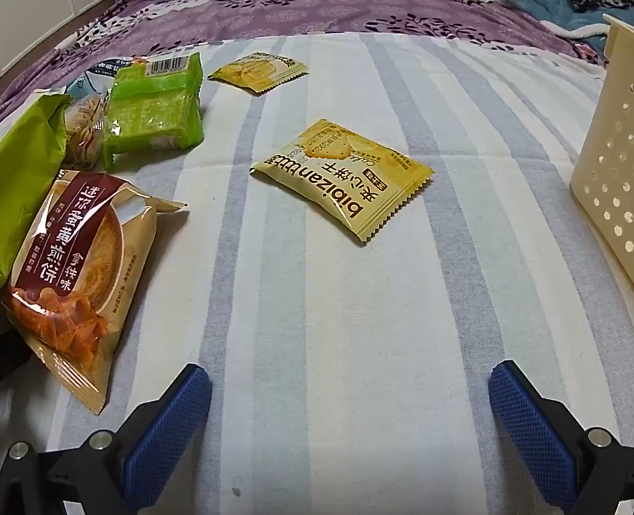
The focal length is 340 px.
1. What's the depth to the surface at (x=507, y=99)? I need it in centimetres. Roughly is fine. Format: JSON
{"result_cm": 23}
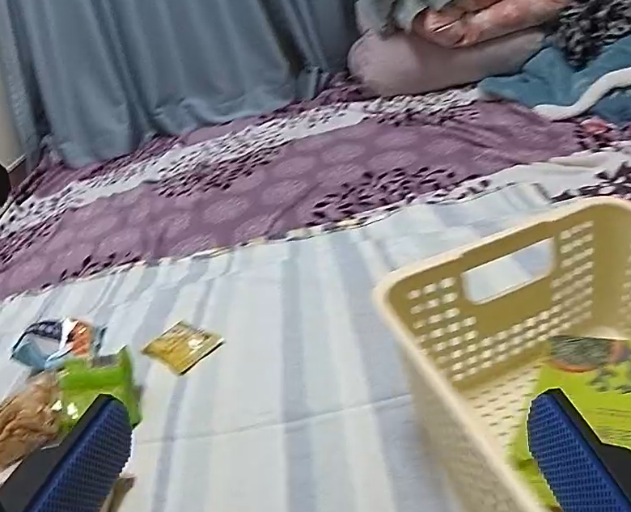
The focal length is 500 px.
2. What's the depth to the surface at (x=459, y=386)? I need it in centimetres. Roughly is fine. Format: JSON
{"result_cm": 32}
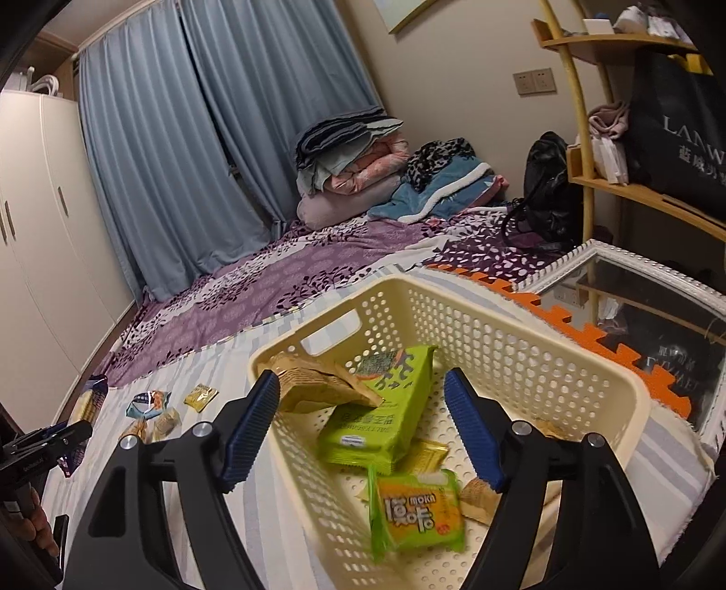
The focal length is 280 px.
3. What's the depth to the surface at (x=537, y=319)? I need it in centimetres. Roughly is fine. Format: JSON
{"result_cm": 31}
